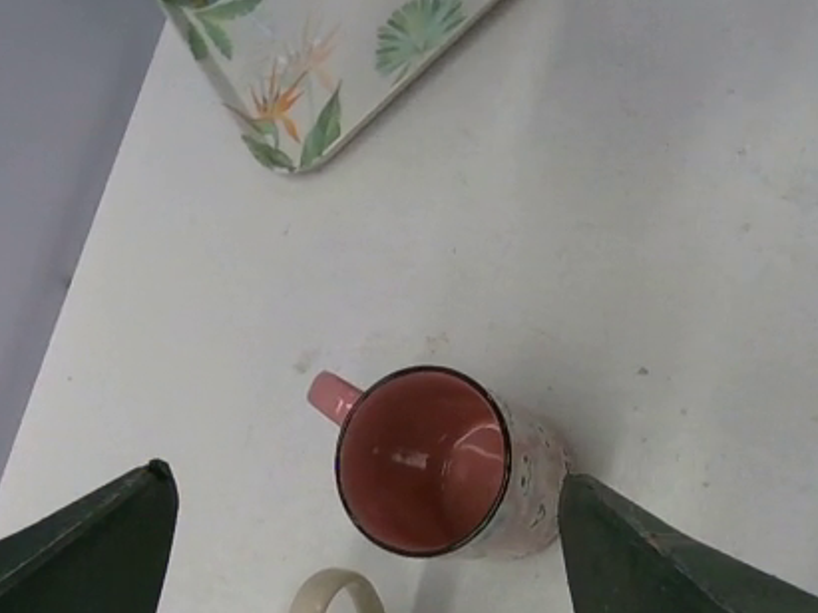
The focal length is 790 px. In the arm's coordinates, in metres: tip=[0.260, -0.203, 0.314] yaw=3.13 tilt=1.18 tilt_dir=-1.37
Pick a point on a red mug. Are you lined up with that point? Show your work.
Red mug: pixel (426, 464)
Where the gripper would land if it went straight down: (647, 558)
Offset right in the picture ≈ -0.110 m
Offset up in the picture ≈ 0.051 m
Picture right, in the arm's axes = (cos(yaw), sin(yaw)) = (cos(3.13), sin(3.13)) = (-1.000, 0.012)
Picture up, in the arm's axes = (-sin(yaw), cos(yaw)) = (-0.012, -1.000)
Move = offset right × picture right + offset up × picture up = -0.110 × (-1.000, 0.012) + 0.051 × (-0.012, -1.000) = (0.109, -0.052) m
Target = tip + move = (0.260, -0.203) + (0.109, -0.052) = (0.369, -0.255) m
Length of the move = √(0.109² + (-0.052)²) = 0.121 m
Lined up (within 0.02 m)? 0.121 ≥ 0.02, so no
